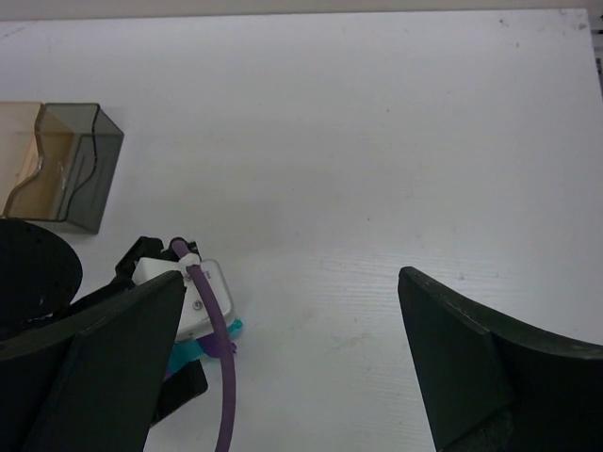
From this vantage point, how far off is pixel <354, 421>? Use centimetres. approximately 38.3 centimetres
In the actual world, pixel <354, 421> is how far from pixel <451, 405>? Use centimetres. approximately 32.6 centimetres
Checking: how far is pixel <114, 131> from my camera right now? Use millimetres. approximately 500 millimetres
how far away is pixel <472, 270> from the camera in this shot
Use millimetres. approximately 417 millimetres
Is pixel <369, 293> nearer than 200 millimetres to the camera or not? no
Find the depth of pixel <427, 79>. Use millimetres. approximately 497 millimetres
